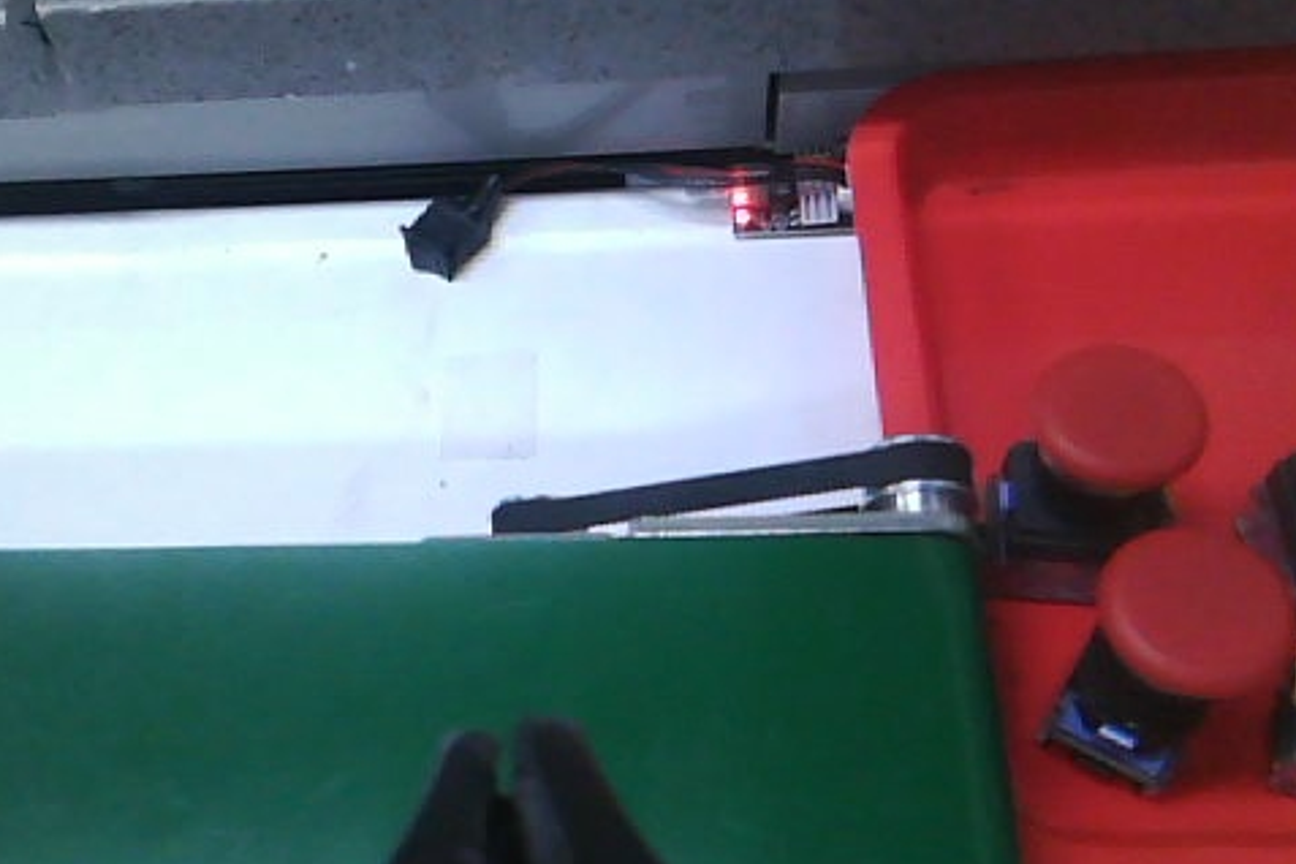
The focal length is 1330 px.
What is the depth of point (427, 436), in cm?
41.7
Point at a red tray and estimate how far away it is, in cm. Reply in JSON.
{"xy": [1175, 207], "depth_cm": 42.2}
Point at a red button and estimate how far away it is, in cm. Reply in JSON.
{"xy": [1194, 607], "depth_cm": 27.6}
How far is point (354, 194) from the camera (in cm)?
47.6
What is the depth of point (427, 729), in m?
0.293
